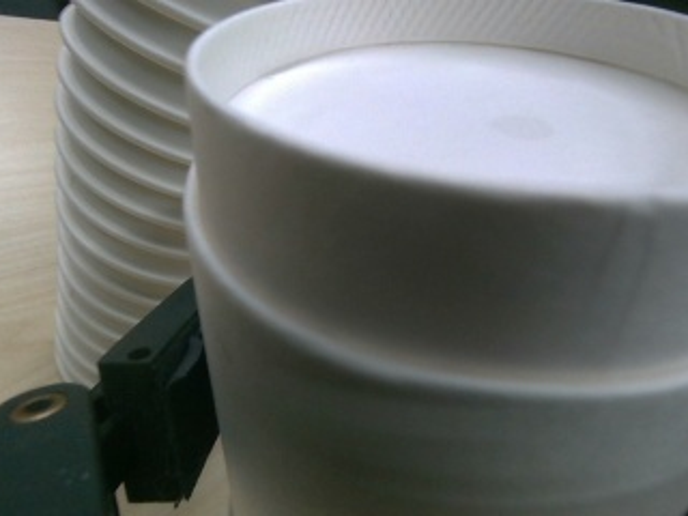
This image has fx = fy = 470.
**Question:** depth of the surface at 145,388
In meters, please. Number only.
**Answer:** 0.07

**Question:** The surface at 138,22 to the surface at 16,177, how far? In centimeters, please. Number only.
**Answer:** 24

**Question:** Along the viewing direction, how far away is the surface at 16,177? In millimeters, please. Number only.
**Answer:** 306

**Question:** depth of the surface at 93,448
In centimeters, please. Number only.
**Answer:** 6

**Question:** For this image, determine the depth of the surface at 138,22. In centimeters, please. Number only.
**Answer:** 12

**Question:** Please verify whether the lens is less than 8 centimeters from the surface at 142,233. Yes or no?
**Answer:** No

